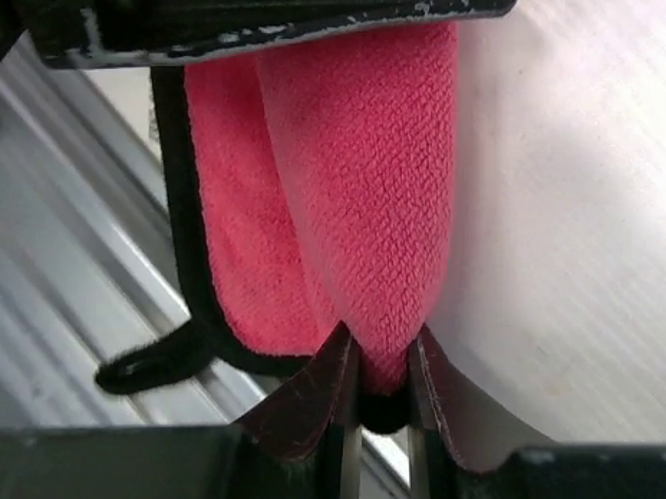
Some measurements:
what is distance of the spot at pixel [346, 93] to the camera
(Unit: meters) 0.124 m
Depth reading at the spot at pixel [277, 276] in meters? 0.152 m
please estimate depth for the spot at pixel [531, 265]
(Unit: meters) 0.144 m
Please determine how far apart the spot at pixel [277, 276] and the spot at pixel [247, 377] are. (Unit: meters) 0.049 m
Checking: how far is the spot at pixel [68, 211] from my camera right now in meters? 0.208 m
